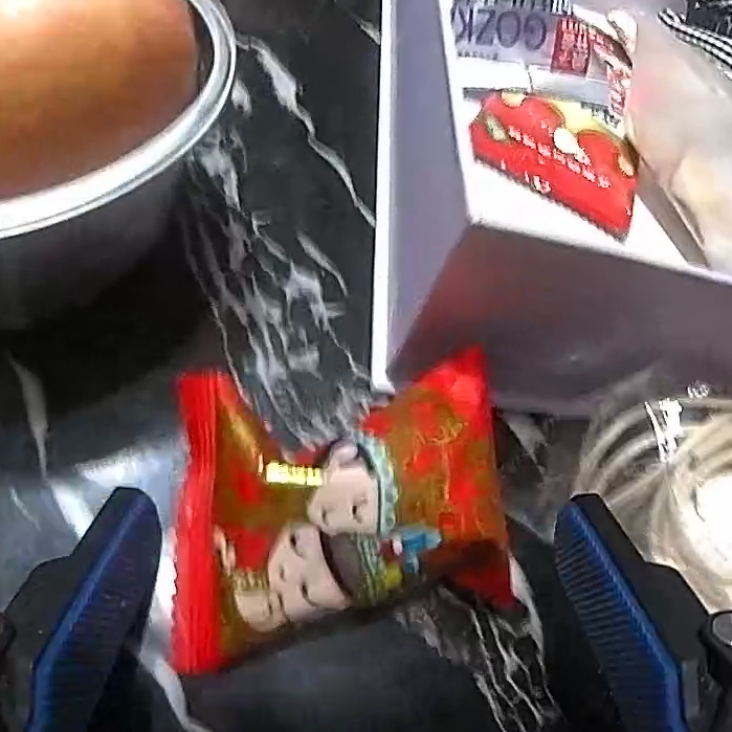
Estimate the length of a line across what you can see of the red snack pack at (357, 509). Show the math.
True size ≈ 5.7 cm
Edge pixels: (176, 525), (499, 498)
Apparent size = √((499 − 176)² + (525 − 498)²) = 324 px
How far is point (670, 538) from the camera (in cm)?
12.6
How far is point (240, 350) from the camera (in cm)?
14.7
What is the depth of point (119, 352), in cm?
14.0
